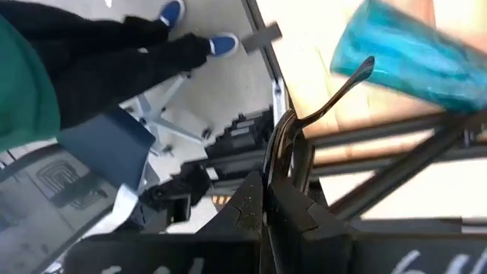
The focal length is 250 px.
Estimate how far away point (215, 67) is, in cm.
140.6
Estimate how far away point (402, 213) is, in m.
0.44
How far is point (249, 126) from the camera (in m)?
0.56
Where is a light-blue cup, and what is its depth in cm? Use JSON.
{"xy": [430, 67], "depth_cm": 27.0}
